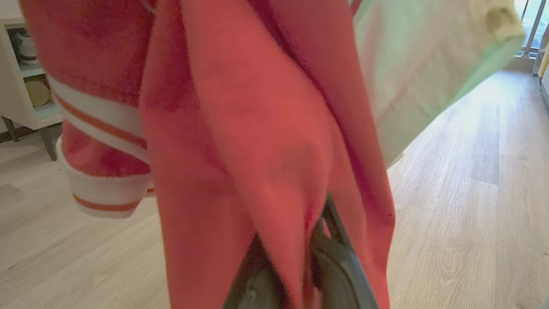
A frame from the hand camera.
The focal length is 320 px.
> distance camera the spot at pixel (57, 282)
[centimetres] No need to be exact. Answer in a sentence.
From the viewpoint of this photo, the spot at pixel (57, 282) is 77 cm away.
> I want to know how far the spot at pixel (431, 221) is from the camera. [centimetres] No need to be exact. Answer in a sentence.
Seen from the camera, the spot at pixel (431, 221) lies at a depth of 93 cm.
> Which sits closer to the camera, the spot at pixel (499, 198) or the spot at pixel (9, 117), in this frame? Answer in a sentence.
In this photo, of the spot at pixel (499, 198) and the spot at pixel (9, 117), the one closer to the camera is the spot at pixel (499, 198).
